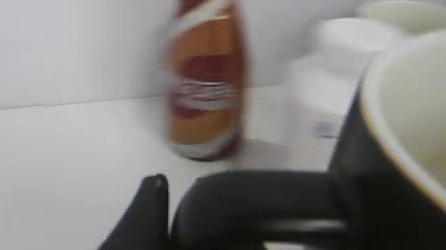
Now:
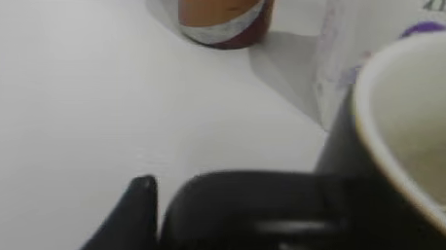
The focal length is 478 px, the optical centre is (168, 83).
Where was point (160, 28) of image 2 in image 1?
[151, 138]
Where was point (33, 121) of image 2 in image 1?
[47, 242]
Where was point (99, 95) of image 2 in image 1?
[100, 214]
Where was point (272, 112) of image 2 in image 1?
hidden
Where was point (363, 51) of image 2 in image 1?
hidden
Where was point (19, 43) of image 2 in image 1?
[35, 158]
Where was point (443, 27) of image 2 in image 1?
hidden
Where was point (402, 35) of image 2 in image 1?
hidden
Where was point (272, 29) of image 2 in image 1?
[246, 137]
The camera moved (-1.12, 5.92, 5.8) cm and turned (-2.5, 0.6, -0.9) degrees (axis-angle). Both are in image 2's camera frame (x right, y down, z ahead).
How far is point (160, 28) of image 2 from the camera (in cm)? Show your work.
In image 1: (151, 138)
Lens distortion: small
With the camera's turn undone = (151, 138) rotated by (2.5, -0.6, 0.9) degrees = (145, 117)
Parallax in y = 117 − 28 = 89 px
Pixels from centre = 117 − 83 = 34 px
Depth = (focal length × move down − pixels from centre × move ahead) / parallax = (478 × 5.92 − 34 × 5.8) / 89 = (2829.76 − 197.2) / 89 = 2632.56 / 89 = 29.6 cm
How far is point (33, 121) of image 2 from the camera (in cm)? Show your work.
In image 1: (47, 242)
Lens distortion: small
With the camera's turn undone = (47, 242) rotated by (2.5, -0.6, 0.9) degrees = (41, 218)
Parallax in y = 218 − 121 = 97 px
Pixels from centre = 218 − 83 = 135 px
Depth = (focal length × move down − pixels from centre × move ahead) / parallax = (478 × 5.92 − 135 × 5.8) / 97 = (2829.76 − 783) / 97 = 2046.76 / 97 = 21.1 cm
